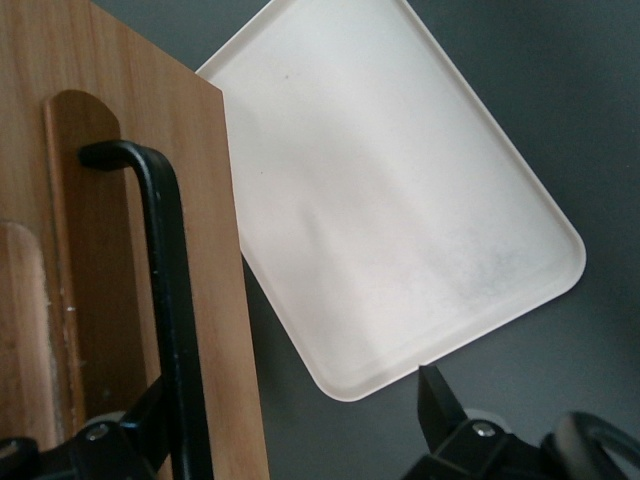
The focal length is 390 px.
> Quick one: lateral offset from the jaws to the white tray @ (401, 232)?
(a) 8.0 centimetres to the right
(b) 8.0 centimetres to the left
(a) 8.0 centimetres to the right
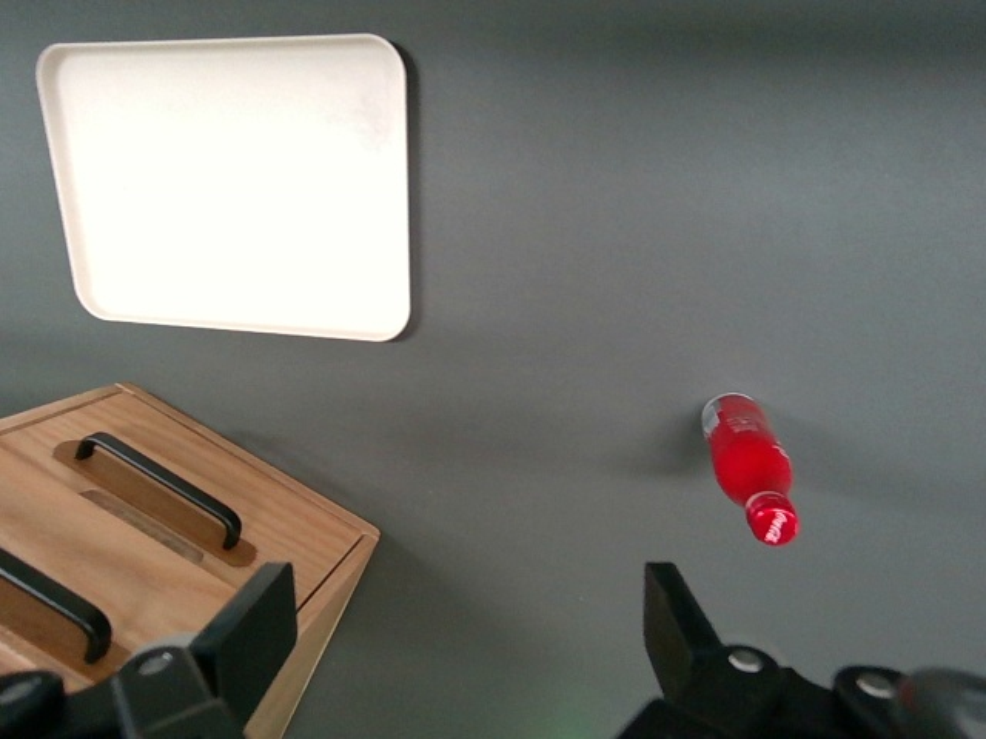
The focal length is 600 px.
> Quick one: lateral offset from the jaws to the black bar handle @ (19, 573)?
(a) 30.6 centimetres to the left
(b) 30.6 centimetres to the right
(a) 30.6 centimetres to the left
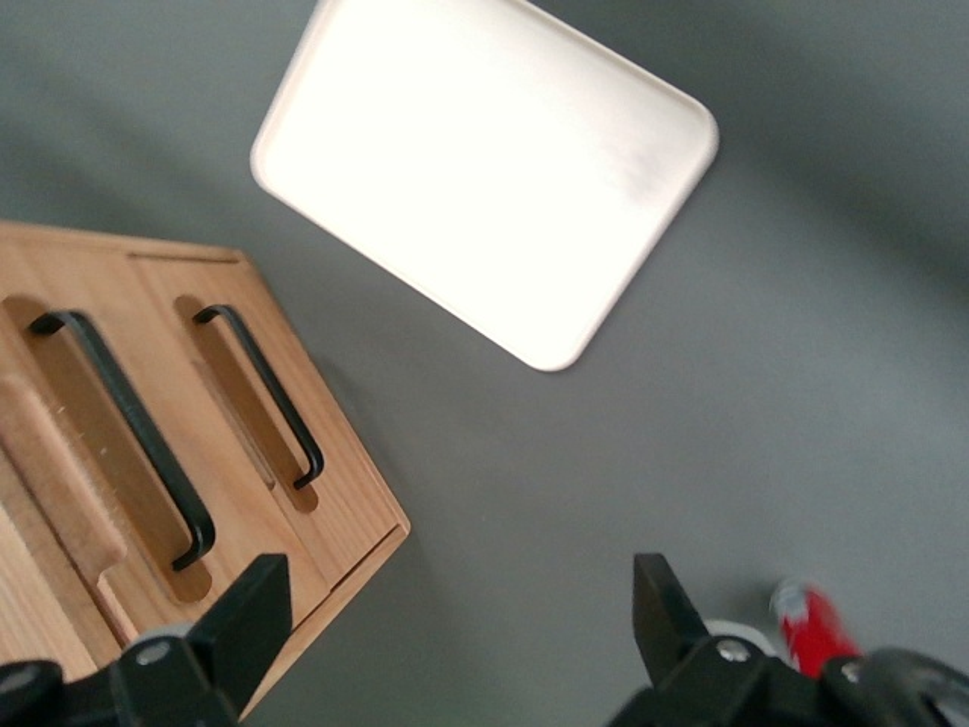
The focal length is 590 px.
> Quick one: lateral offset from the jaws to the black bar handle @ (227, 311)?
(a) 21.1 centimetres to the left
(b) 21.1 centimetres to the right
(a) 21.1 centimetres to the left
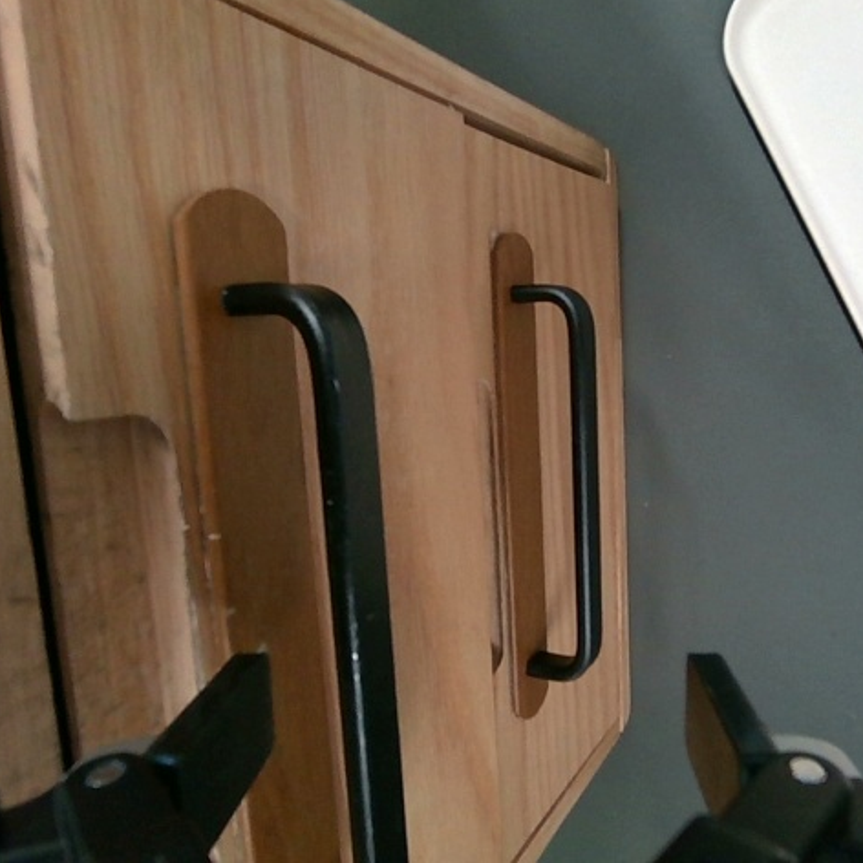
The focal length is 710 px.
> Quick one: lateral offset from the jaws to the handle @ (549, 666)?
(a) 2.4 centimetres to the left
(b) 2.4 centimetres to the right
(b) 2.4 centimetres to the right
